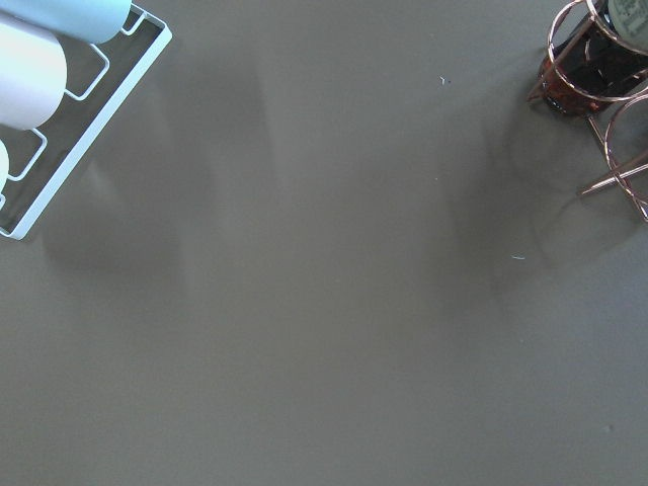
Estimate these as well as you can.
farther from camera (the spot at column 473, row 459 vs the spot at column 234, row 68): spot at column 234, row 68
the spot at column 361, row 328 depth estimate (meters): 0.37
distance camera to the spot at column 348, row 169 (meters): 0.39
the spot at column 542, row 314 distance from the spot at column 234, row 68 (meters): 0.33
